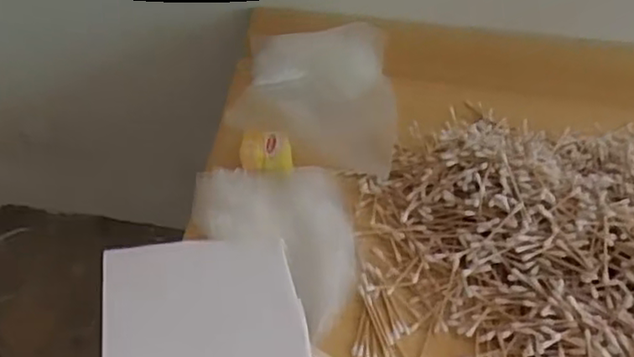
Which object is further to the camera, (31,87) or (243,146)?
(31,87)

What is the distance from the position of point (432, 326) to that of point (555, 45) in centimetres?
49.9

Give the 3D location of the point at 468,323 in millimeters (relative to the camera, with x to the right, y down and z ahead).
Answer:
(129, 124, 569)

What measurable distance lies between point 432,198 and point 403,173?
50 millimetres

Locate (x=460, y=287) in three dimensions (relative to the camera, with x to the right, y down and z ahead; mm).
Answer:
(127, 96, 591)

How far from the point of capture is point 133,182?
4.070 feet

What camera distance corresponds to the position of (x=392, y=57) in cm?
94.3

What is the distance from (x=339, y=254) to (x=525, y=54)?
1.566 ft

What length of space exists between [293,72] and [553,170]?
285mm

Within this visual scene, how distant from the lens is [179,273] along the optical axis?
0.210m

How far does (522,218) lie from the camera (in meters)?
0.598

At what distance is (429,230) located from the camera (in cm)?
64.4

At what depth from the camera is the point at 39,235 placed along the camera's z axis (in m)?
1.194

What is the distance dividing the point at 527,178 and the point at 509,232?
0.056 m

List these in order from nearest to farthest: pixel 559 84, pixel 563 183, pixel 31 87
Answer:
pixel 563 183 < pixel 559 84 < pixel 31 87

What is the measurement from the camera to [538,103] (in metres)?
0.920

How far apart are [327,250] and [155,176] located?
2.393 feet

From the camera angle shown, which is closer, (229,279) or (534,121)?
(229,279)

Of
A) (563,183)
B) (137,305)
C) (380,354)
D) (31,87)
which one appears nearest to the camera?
(137,305)

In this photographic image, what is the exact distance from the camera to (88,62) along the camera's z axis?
116.7 centimetres

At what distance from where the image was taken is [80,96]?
117.1cm

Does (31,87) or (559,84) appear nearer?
(559,84)

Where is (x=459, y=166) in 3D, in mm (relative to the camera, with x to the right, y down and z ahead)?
(137, -12, 639)
